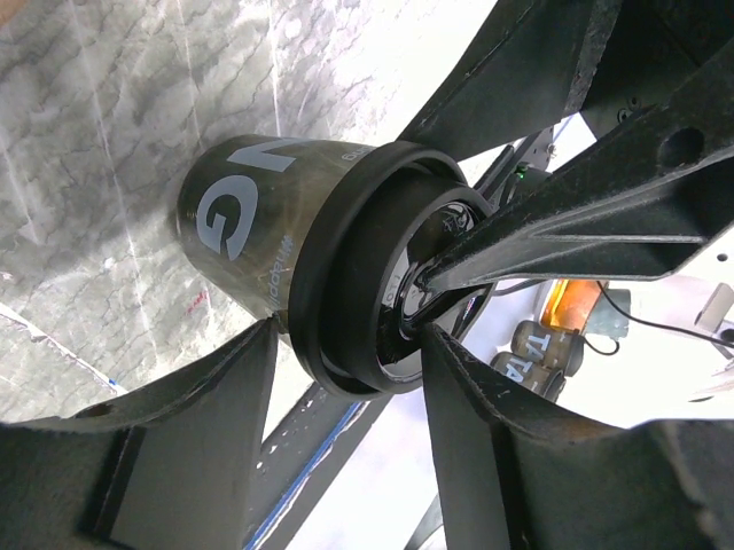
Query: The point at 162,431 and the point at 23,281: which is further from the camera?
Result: the point at 23,281
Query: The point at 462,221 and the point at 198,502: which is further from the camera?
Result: the point at 462,221
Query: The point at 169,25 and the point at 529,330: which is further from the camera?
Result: the point at 529,330
